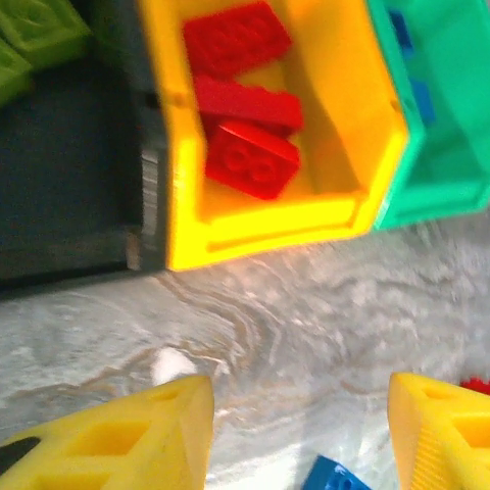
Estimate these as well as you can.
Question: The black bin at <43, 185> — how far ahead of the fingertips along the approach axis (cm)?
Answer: The black bin at <43, 185>: 11 centimeters.

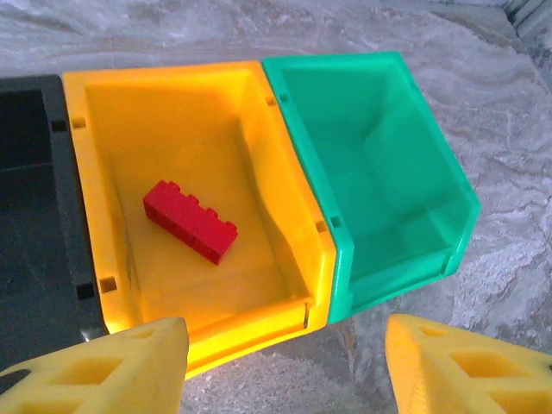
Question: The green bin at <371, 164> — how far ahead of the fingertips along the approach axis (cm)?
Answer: The green bin at <371, 164>: 24 centimeters.

